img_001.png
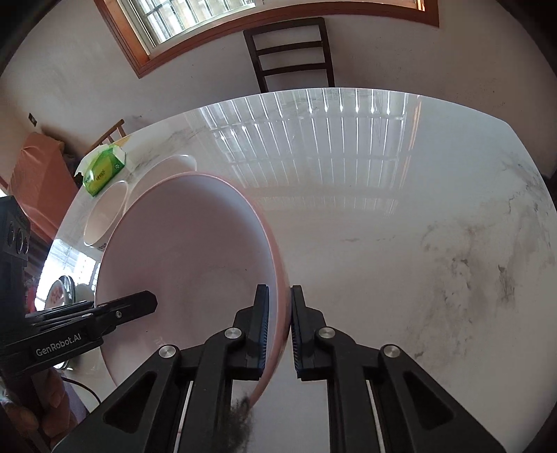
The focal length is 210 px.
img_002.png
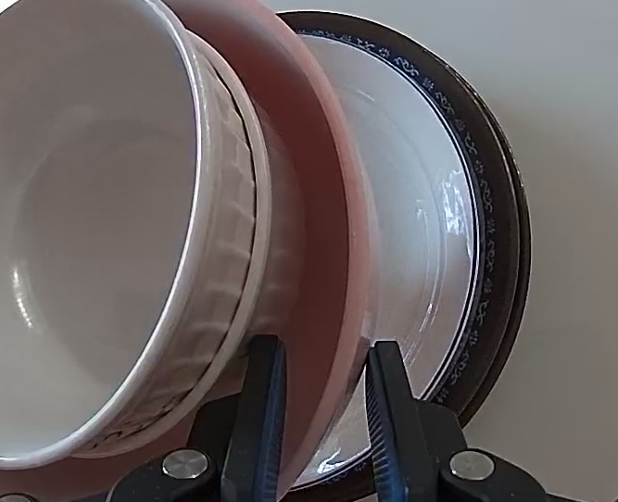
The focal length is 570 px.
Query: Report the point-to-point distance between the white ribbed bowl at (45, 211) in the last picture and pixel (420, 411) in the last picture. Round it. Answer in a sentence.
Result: The straight-line distance between the white ribbed bowl at (45, 211) in the last picture and pixel (420, 411) in the last picture is 12 cm.
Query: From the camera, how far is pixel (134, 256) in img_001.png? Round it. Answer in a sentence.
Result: The z-distance from the camera to pixel (134, 256) in img_001.png is 14 cm.
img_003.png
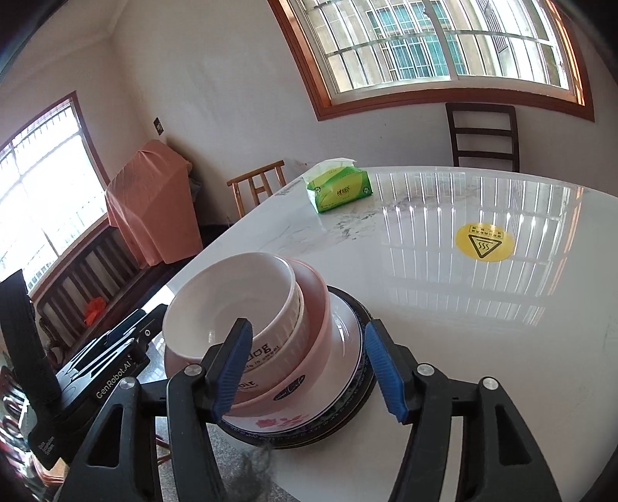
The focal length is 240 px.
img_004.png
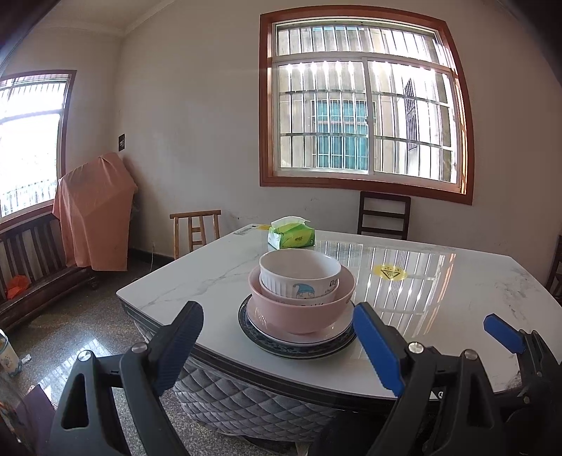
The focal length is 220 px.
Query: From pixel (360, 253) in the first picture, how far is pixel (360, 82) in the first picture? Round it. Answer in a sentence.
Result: Going straight from pixel (360, 253) in the first picture to pixel (360, 82) in the first picture covers 92 cm.
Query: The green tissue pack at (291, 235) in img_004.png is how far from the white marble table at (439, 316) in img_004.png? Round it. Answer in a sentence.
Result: The distance of the white marble table at (439, 316) in img_004.png from the green tissue pack at (291, 235) in img_004.png is about 48 cm.
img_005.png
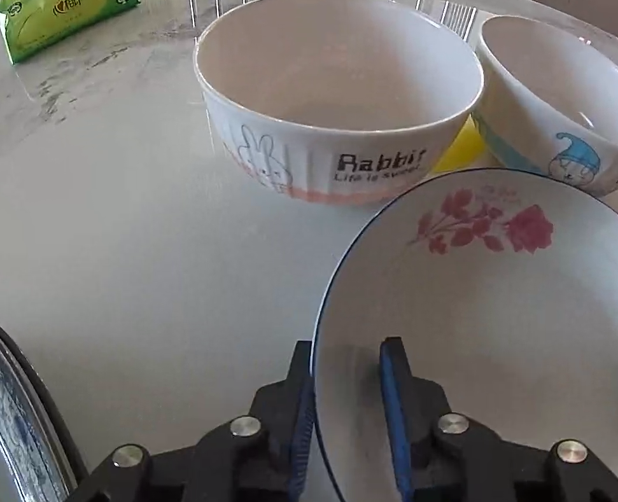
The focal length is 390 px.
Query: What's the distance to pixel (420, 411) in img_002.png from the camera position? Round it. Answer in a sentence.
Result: Pixel (420, 411) in img_002.png lies at roughly 10 cm from the camera.
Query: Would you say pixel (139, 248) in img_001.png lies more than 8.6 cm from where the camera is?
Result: Yes
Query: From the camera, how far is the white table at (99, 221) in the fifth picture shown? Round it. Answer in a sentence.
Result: From where the picture was taken, the white table at (99, 221) in the fifth picture shown is about 16 cm away.
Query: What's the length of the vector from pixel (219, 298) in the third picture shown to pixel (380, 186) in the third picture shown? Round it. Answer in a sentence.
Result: The 3D distance between pixel (219, 298) in the third picture shown and pixel (380, 186) in the third picture shown comes to 47 cm.
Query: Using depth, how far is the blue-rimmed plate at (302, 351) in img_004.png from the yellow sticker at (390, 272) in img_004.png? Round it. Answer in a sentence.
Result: The segment joining the blue-rimmed plate at (302, 351) in img_004.png and the yellow sticker at (390, 272) in img_004.png has a length of 38 cm.
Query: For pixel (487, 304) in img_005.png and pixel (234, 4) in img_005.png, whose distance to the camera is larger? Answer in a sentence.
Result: Checking pixel (487, 304) in img_005.png against pixel (234, 4) in img_005.png, the farther from the camera turns out to be pixel (234, 4) in img_005.png.
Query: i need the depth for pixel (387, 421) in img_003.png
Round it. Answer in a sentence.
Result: The image puts pixel (387, 421) in img_003.png at a depth of 17 cm.
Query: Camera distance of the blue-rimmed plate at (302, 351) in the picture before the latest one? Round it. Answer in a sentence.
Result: The image puts the blue-rimmed plate at (302, 351) in the picture before the latest one at a depth of 25 cm.
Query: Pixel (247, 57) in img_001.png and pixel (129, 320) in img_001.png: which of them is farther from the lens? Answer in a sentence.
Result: Between pixel (247, 57) in img_001.png and pixel (129, 320) in img_001.png, the one lying at greater depth is pixel (247, 57) in img_001.png.
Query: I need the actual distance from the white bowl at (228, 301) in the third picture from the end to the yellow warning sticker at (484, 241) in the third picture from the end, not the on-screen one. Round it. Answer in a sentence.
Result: The 3D distance between the white bowl at (228, 301) in the third picture from the end and the yellow warning sticker at (484, 241) in the third picture from the end comes to 36 cm.
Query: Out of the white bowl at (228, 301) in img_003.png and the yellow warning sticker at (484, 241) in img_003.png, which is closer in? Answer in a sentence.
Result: When the white bowl at (228, 301) in img_003.png and the yellow warning sticker at (484, 241) in img_003.png are compared by distance to the camera, the closer is the white bowl.
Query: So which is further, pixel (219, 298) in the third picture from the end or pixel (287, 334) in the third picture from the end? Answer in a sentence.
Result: Measured from the camera, the farther of pixel (219, 298) in the third picture from the end and pixel (287, 334) in the third picture from the end is pixel (219, 298) in the third picture from the end.
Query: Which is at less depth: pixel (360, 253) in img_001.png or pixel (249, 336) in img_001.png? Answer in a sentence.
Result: Of pixel (249, 336) in img_001.png and pixel (360, 253) in img_001.png, the one nearer the lens is pixel (249, 336) in img_001.png.
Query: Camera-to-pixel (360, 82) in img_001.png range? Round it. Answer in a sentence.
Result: From the lens, pixel (360, 82) in img_001.png is about 72 cm away.
